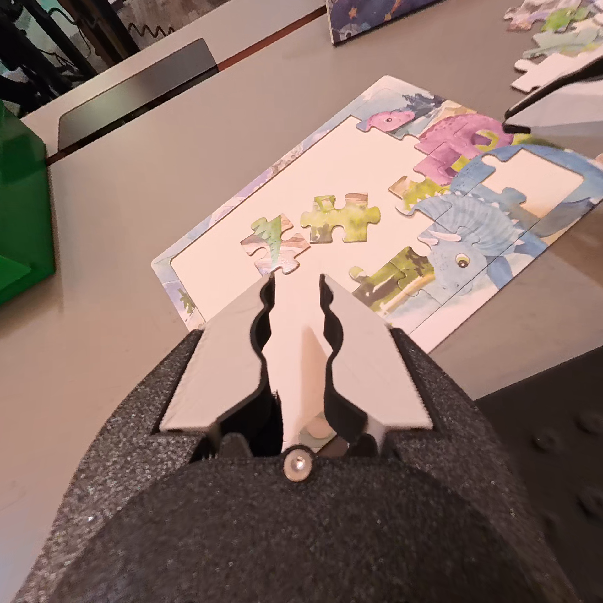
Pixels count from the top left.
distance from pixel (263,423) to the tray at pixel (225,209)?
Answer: About 21.8 cm
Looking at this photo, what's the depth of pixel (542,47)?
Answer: About 22.1 cm
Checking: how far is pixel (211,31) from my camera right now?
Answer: About 38.0 cm
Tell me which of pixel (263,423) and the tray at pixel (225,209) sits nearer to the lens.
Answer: Pixel (263,423)
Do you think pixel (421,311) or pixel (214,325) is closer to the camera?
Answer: Pixel (214,325)
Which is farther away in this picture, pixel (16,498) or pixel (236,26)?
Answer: Pixel (236,26)
